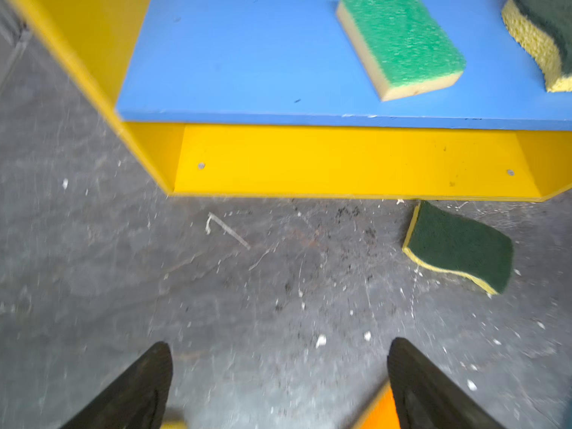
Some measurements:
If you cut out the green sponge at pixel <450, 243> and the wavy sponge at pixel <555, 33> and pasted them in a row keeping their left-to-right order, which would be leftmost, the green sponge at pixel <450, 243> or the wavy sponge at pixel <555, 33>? the green sponge
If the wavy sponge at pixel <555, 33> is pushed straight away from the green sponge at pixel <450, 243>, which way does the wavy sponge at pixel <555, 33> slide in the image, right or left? right
